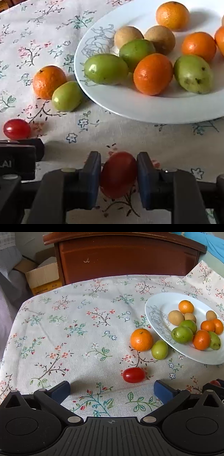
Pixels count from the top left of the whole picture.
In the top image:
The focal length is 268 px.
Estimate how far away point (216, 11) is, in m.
0.277
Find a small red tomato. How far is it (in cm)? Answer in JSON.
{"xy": [118, 174], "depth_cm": 13.0}
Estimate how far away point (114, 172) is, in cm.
13.0
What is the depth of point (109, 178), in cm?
13.0
